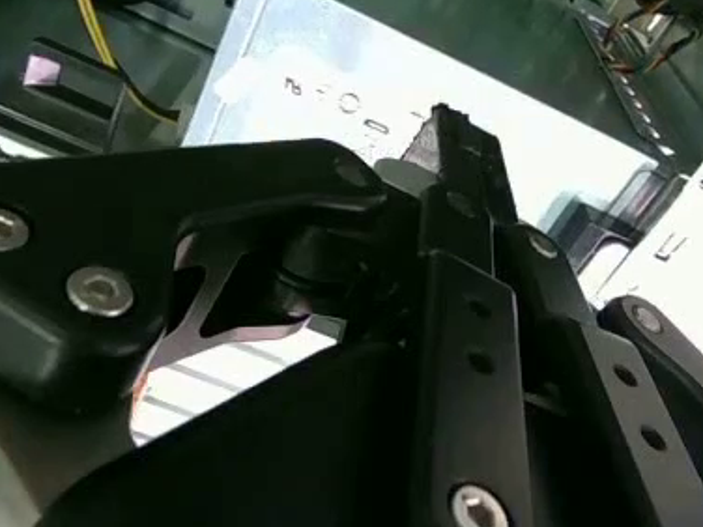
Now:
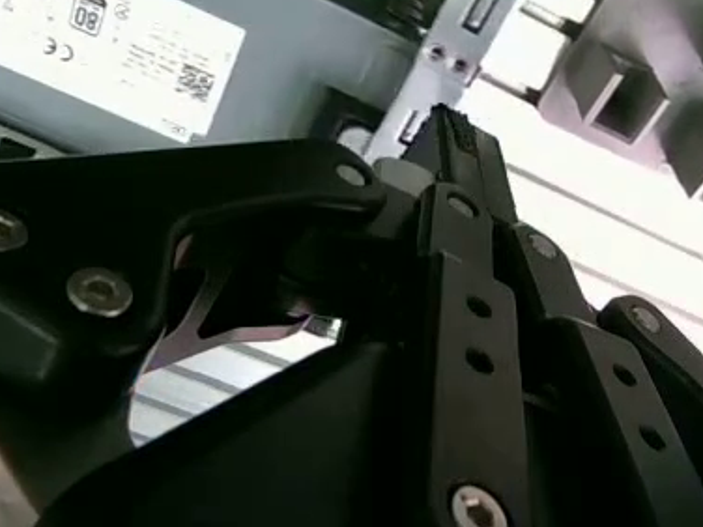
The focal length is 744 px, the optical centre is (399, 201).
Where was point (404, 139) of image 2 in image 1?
[660, 255]
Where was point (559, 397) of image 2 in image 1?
on the gripper
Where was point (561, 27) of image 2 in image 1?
out of view
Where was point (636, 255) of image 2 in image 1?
out of view
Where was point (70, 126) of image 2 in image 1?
hidden
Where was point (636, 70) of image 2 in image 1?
out of view
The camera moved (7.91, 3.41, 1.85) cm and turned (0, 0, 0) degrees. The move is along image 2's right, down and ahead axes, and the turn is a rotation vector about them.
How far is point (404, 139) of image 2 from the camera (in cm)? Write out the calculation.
Match in image 1: (660, 255)
Lens distortion: small
Without the rotation = (660, 255) rotated by (0, 0, 0) degrees = (660, 255)
Parallax in x = 660 - 404 = 256 px
Pixels from centre = 660 - 399 = 261 px
Depth = (focal length * move right - pixels from centre * move ahead) / parallax = (744 * 7.91 - 261 * 1.85) / 256 = (5885.04 - 482.85) / 256 = 5402.19 / 256 = 21.1 cm
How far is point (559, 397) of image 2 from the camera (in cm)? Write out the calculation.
Match in image 1: it moves with the camera, so can't triangulate
Depth ~ 9.8 cm
